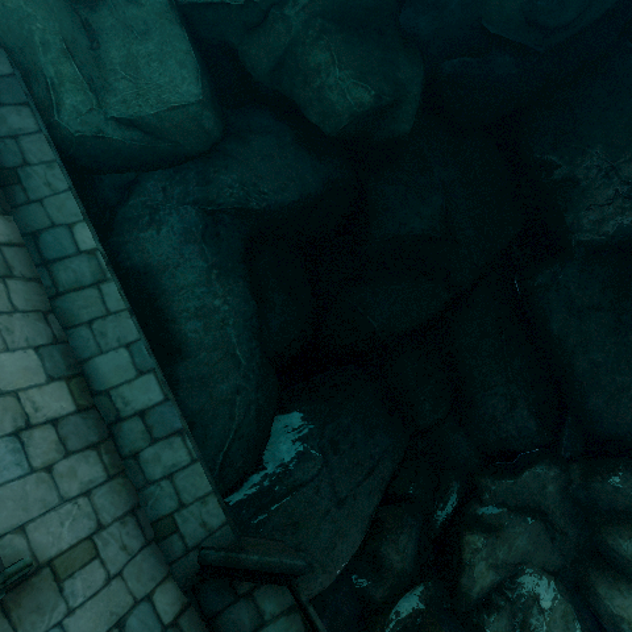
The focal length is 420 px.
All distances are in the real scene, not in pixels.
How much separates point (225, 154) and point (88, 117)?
5.83 ft

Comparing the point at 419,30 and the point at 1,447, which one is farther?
the point at 419,30

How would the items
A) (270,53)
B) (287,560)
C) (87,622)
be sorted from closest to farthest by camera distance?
(87,622) < (287,560) < (270,53)

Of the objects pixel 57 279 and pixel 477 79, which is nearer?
pixel 57 279

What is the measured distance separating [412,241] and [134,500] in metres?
7.62

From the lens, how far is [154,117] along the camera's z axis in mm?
4856

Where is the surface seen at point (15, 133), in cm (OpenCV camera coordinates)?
(-293, -178, 446)

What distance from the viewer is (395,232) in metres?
9.23

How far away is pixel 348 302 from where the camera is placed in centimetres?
1010

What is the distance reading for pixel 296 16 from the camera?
5.57 metres

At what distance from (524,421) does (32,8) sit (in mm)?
11988

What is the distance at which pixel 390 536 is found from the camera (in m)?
9.92

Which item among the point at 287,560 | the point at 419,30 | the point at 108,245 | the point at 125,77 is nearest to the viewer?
the point at 287,560

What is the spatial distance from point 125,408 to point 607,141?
11.8 metres

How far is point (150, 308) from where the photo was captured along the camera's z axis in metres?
5.42

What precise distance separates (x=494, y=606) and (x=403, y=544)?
266cm

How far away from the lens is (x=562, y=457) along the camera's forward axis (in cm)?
1073

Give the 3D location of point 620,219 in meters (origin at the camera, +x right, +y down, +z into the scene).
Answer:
(7.36, -2.32, 9.75)

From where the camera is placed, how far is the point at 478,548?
9.66 meters

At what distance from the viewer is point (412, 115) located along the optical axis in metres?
6.56

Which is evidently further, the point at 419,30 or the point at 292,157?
the point at 419,30

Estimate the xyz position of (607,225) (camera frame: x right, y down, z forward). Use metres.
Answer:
(7.08, -2.17, 9.82)

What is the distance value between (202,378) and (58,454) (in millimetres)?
2086
